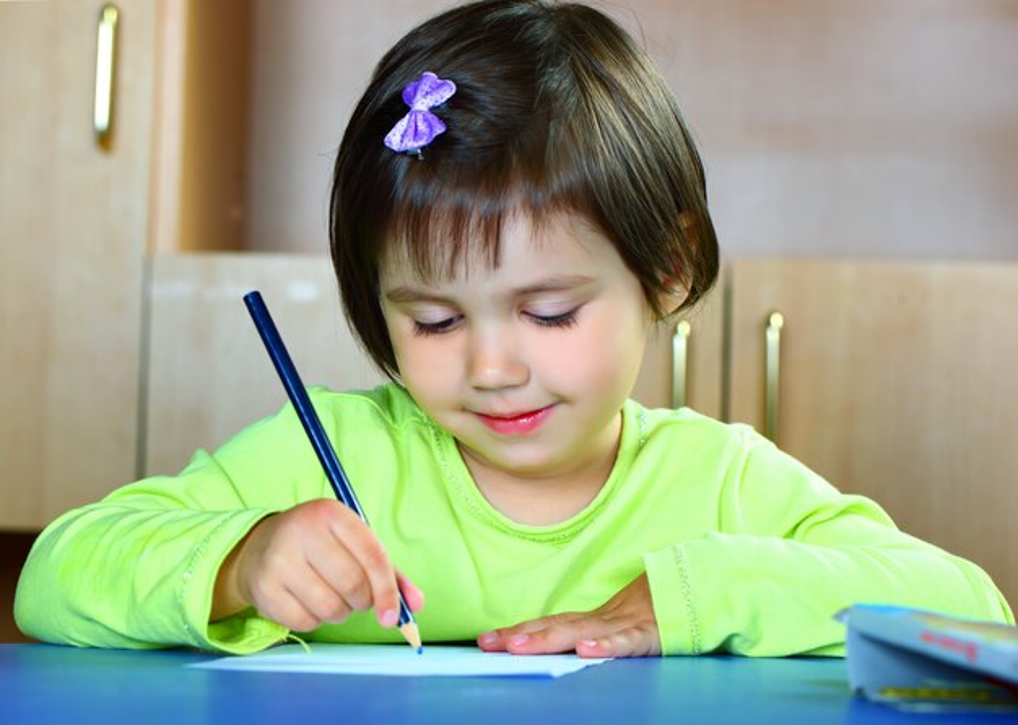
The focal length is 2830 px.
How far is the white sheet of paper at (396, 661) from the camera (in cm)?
109.5
